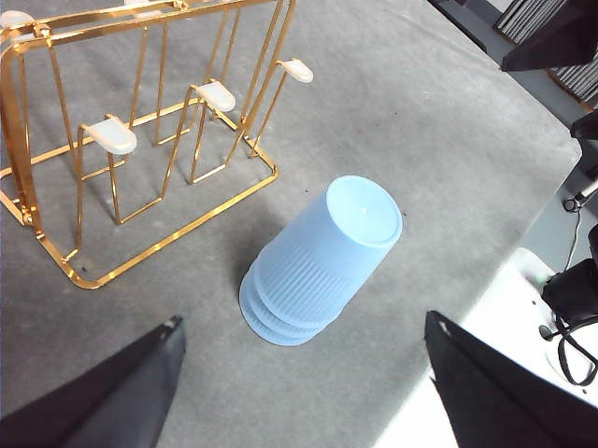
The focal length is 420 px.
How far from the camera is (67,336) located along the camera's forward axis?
308mm

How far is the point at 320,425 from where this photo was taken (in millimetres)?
344

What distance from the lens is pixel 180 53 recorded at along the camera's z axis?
1.696ft

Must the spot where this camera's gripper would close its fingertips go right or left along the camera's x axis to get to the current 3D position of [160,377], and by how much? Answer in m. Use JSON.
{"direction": "left", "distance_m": 0.037}

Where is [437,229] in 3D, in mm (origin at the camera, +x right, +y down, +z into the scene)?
(164, 6, 530)

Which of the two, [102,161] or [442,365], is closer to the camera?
[442,365]

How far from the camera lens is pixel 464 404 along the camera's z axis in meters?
0.097

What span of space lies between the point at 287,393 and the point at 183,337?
0.812 ft

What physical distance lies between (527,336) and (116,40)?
57.8 cm

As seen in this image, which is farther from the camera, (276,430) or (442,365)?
(276,430)

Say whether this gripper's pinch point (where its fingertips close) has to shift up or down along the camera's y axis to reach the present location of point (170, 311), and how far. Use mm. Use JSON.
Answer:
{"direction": "down", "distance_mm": 41}

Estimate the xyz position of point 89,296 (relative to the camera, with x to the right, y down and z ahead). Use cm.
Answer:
(-16.7, 5.5, 32.8)

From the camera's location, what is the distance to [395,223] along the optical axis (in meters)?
0.281

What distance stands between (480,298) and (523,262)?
111 millimetres

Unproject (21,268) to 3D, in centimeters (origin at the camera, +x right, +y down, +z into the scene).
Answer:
(-21.3, 3.3, 32.0)

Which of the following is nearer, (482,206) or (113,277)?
(113,277)

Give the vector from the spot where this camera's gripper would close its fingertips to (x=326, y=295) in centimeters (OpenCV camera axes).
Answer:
(1.3, 2.0, 17.5)

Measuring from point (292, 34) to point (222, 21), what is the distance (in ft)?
0.386

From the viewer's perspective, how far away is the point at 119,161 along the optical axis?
40.3 cm

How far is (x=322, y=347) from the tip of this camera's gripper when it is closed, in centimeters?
27.1

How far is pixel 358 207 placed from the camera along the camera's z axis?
27.7cm

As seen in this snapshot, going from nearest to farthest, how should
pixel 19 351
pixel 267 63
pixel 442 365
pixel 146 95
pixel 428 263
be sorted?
pixel 442 365
pixel 19 351
pixel 146 95
pixel 428 263
pixel 267 63

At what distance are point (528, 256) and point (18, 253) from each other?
57.1cm

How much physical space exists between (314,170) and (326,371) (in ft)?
0.764

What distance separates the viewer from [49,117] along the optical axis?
0.398 metres

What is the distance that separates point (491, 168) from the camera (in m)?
0.658

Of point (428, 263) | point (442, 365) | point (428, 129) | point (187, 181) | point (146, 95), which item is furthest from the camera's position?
point (428, 129)
